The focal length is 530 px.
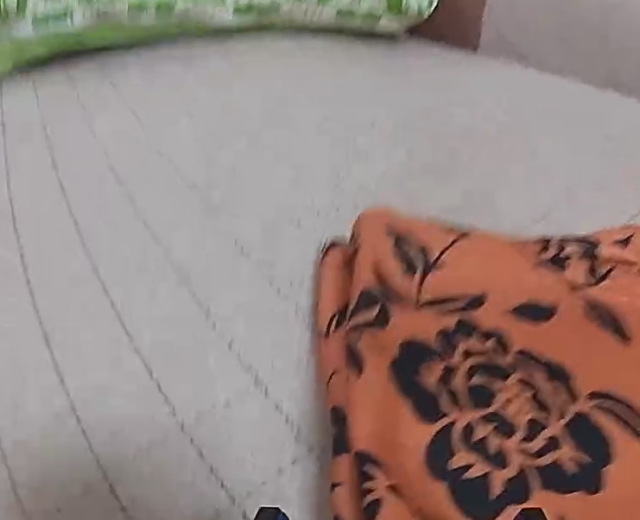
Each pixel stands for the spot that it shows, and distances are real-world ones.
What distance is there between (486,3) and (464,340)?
51.3cm

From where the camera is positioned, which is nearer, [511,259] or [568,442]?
[568,442]

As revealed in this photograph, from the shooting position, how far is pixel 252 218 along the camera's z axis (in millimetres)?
279

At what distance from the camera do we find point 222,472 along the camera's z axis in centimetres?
16.8

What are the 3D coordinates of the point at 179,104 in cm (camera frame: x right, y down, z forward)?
(-10.9, -12.3, 39.0)

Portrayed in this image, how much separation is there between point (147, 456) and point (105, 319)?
0.074 meters

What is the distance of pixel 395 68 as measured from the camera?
47.2cm

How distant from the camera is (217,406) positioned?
18.9cm

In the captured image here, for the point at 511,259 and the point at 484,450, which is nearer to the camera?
the point at 484,450

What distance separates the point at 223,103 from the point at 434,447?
0.316 m

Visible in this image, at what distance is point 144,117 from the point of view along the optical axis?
372 mm

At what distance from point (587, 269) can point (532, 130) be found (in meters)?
0.207

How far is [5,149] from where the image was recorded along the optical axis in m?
0.354

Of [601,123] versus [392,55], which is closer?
[601,123]

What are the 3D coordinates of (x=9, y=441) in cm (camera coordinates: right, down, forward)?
(-12.4, 6.1, 17.2)

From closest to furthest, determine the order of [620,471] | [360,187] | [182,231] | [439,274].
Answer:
1. [620,471]
2. [439,274]
3. [182,231]
4. [360,187]

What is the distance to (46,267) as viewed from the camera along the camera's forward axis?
248 millimetres

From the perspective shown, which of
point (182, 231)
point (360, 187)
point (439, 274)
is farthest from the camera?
point (360, 187)

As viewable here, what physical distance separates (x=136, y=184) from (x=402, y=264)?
0.575 feet

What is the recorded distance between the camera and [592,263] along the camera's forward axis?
0.231 meters

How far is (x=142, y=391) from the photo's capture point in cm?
19.3

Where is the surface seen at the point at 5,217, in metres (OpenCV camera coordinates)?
(-0.192, -0.036, 0.284)

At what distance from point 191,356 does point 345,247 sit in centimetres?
8.4
